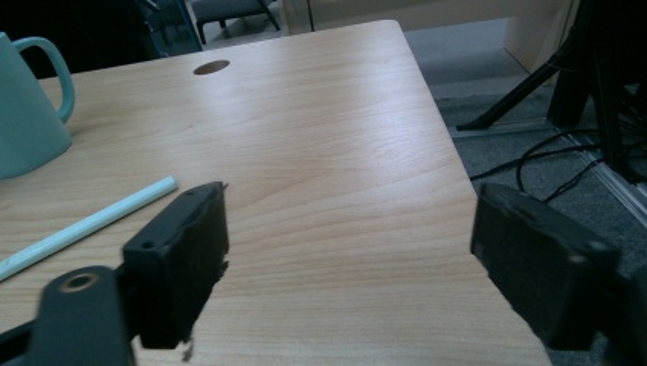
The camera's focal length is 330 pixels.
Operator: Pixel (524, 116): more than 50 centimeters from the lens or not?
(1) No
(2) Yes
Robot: 2
